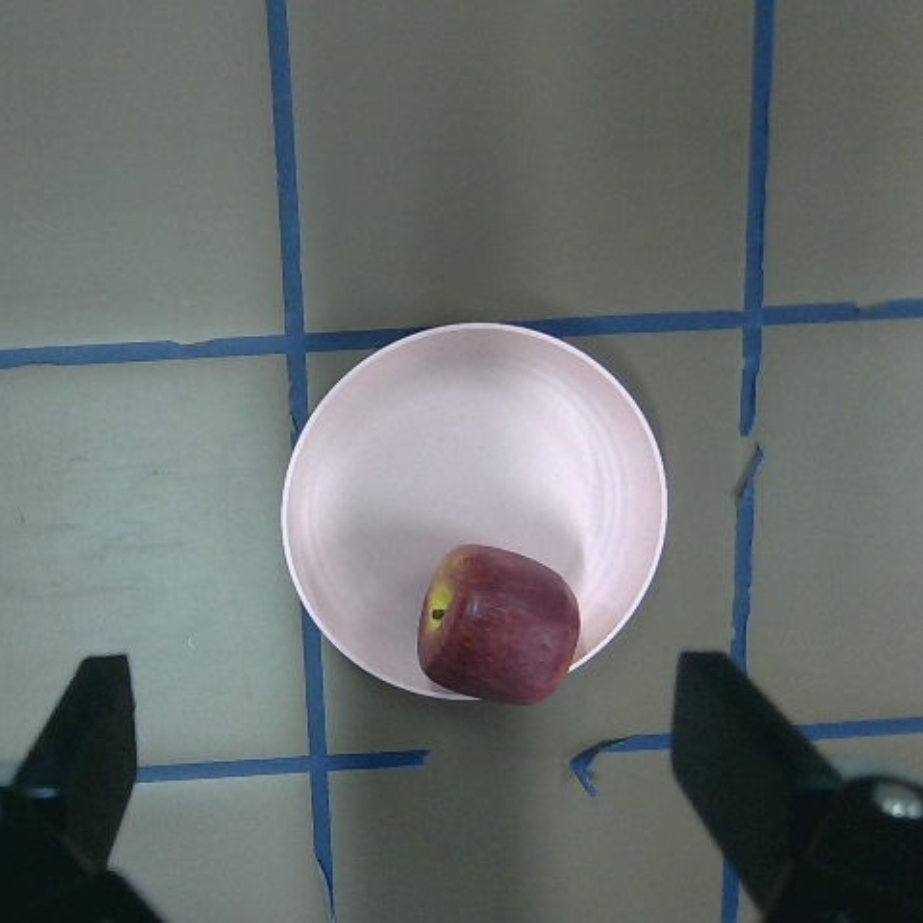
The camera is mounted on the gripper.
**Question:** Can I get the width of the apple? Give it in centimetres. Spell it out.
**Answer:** Eight centimetres.

